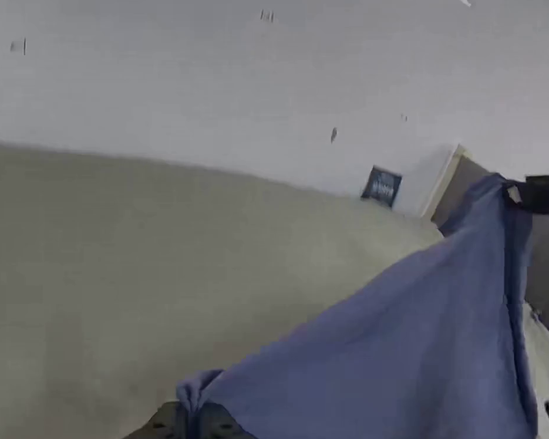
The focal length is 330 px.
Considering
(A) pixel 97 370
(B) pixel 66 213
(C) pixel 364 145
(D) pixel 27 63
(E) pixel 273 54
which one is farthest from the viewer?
(C) pixel 364 145

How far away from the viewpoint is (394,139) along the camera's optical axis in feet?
4.032

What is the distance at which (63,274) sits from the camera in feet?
1.227

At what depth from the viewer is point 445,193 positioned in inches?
52.41

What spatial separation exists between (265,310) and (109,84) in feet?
2.345

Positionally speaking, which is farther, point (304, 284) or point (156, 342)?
point (304, 284)

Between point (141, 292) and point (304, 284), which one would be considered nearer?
point (141, 292)

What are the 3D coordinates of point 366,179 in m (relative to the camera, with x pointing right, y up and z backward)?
(0.353, 0.157, -1.265)

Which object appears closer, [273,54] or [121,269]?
[121,269]

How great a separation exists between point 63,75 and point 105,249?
0.577 meters

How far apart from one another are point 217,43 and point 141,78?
8.91 inches

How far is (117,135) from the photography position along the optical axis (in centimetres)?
84.2

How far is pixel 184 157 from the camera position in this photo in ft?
3.125

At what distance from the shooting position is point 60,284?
0.358m

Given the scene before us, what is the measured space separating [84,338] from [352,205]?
0.949m

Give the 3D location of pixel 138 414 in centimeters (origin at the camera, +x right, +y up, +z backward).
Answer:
(-12.3, -18.5, -25.8)

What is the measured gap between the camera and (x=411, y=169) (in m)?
1.328

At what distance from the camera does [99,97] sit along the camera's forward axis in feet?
2.545

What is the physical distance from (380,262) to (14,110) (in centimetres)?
102.5

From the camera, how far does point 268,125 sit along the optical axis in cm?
101.3

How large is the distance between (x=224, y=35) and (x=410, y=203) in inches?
39.97

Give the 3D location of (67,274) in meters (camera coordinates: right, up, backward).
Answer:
(-0.274, -0.069, -0.380)

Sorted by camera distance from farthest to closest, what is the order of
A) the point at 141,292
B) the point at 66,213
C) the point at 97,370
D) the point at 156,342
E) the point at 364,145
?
1. the point at 364,145
2. the point at 66,213
3. the point at 141,292
4. the point at 156,342
5. the point at 97,370
